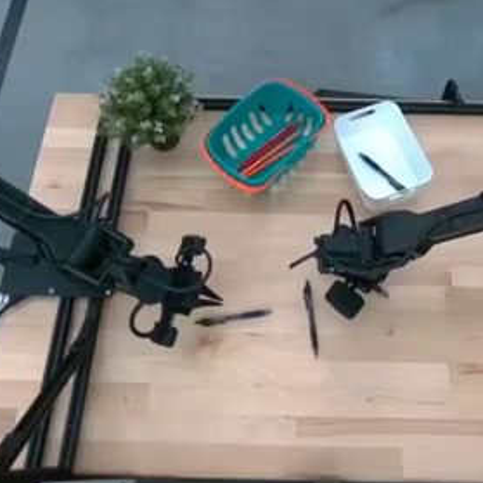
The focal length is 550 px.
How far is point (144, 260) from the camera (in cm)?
76.8
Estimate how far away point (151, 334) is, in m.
0.882
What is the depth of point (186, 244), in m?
0.910
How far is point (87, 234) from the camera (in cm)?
79.1
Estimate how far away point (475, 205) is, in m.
0.736
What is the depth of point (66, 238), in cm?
77.9
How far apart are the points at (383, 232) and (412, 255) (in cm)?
5.4
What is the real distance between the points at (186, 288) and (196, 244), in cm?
9.3
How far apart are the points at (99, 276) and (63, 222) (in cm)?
9.2
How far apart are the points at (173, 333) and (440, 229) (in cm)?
44.1
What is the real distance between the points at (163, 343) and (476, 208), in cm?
51.2
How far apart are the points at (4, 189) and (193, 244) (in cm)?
28.3
